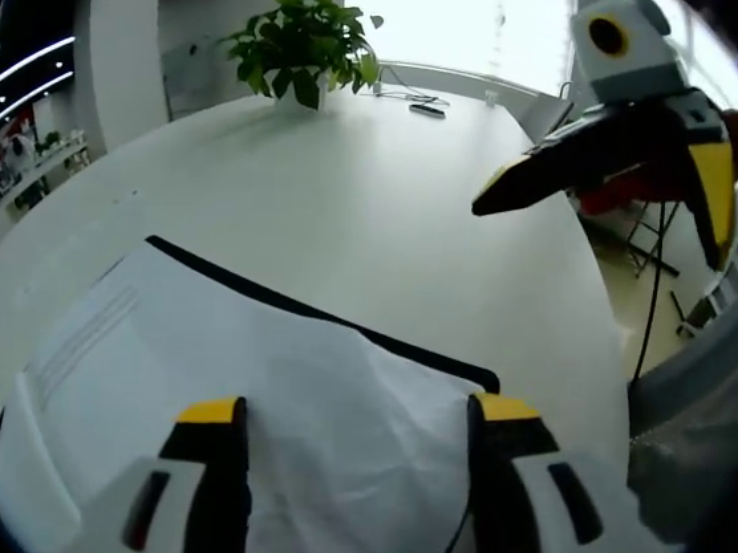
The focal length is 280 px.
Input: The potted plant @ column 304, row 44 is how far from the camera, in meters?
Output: 0.439 m.
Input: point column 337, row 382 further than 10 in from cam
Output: No.
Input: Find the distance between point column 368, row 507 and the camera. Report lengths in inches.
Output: Depth: 3.3 in.
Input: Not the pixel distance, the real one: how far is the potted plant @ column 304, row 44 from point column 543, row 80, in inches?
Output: 76.5 in or so.
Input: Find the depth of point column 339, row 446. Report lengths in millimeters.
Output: Roughly 103 mm.
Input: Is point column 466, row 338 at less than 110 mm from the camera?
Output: No.
